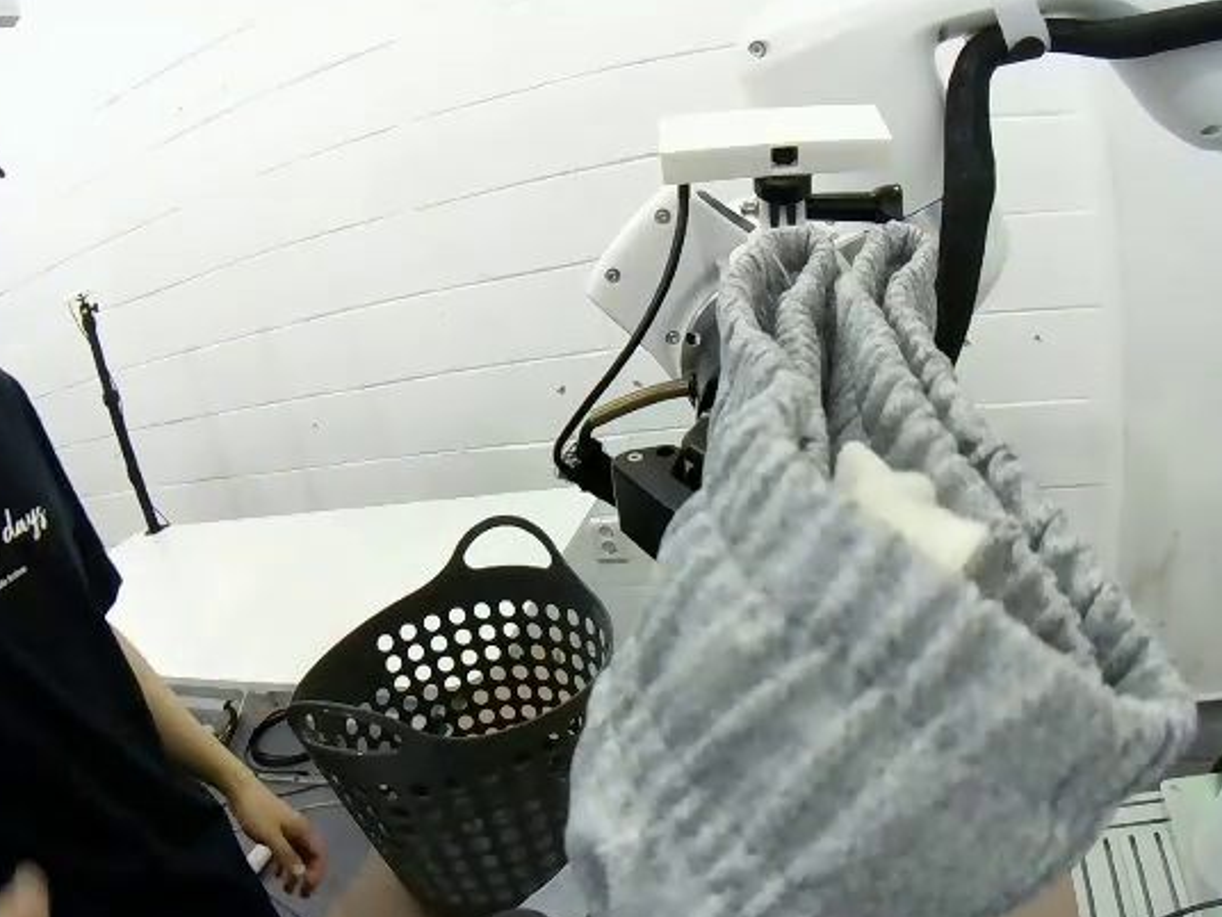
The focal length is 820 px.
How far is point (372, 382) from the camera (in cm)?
198.1
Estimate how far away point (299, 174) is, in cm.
181.8
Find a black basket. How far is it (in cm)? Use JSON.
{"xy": [489, 642], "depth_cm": 70.9}
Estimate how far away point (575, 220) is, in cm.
170.8
